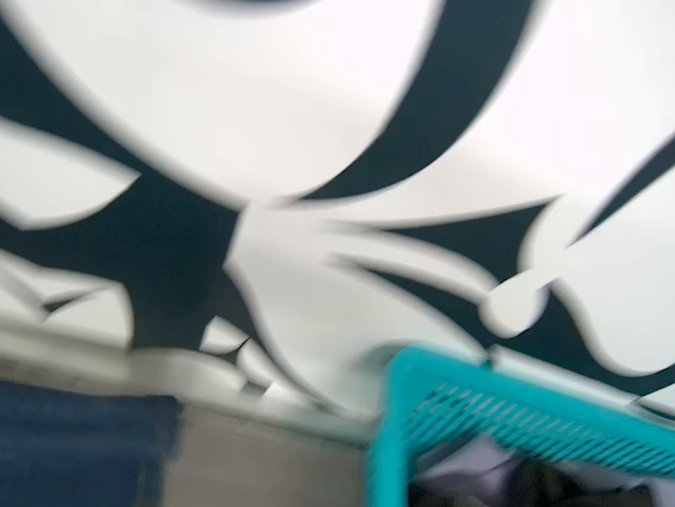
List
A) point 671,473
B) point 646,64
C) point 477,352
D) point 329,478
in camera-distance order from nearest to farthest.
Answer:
point 646,64
point 477,352
point 329,478
point 671,473

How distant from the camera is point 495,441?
350 mm

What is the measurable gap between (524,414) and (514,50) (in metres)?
0.259

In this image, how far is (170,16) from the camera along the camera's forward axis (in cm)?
15.9

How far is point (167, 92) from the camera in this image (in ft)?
0.588

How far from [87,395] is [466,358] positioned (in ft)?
0.921

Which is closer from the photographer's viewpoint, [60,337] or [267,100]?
[267,100]

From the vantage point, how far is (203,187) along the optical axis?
0.215 meters

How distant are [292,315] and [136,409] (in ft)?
0.464

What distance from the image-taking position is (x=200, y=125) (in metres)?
0.190

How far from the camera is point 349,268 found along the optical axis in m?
0.253

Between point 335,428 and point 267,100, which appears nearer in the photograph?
point 267,100

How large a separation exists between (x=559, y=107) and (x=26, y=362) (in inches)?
14.53

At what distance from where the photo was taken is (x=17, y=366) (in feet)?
0.979

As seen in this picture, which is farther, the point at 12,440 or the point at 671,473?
the point at 671,473

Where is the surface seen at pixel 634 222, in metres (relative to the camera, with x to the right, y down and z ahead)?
(0.148, -0.014, 0.222)

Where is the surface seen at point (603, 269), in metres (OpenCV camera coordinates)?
(0.147, 0.009, 0.245)

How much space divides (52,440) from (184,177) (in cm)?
20.7

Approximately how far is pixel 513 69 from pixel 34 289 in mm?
310

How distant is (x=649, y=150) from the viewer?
0.637 ft

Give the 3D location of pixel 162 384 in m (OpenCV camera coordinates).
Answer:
(-0.143, 0.100, 0.334)

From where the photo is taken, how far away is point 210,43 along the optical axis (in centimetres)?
16.5

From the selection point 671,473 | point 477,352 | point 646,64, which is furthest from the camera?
point 671,473
